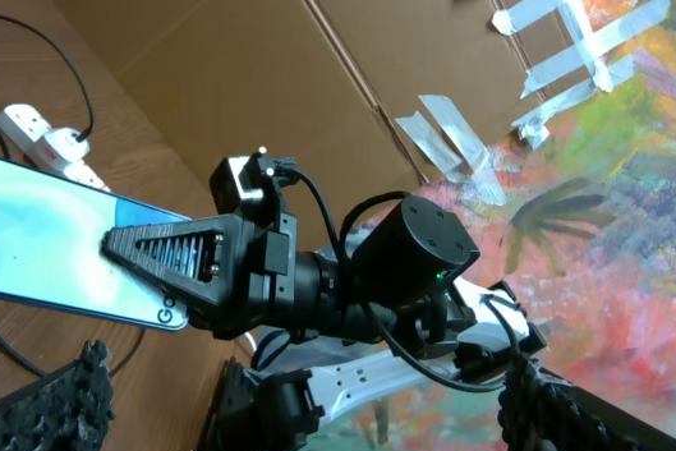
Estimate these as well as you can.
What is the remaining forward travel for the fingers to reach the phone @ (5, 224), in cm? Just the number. 12.2
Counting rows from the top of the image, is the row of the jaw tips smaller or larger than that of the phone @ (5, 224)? larger
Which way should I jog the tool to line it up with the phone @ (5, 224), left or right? left
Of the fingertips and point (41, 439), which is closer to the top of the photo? the fingertips
